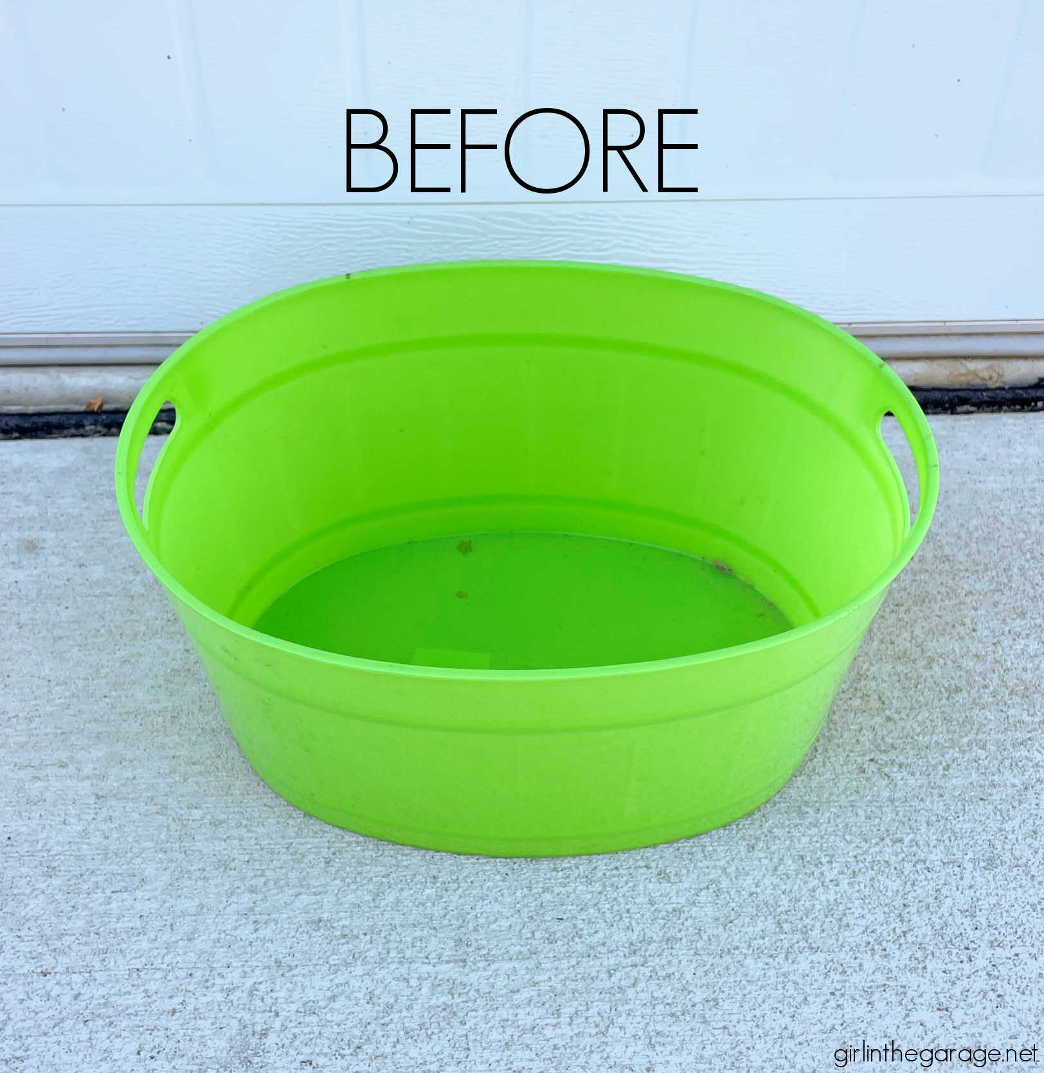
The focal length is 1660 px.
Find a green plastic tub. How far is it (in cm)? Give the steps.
Position in the image: (528, 545)
Opposite edges: (135, 539), (914, 545)
Span in the image = sqrt((914 - 135)^2 + (545 - 539)^2) = 779 px
Actual span: about 52.0 cm
Distance = focal length * actual span / span in the image = 1660 * 52.0 / 779 = 110.8 cm
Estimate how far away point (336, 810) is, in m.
0.990
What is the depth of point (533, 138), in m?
1.167
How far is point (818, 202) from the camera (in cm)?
122.0
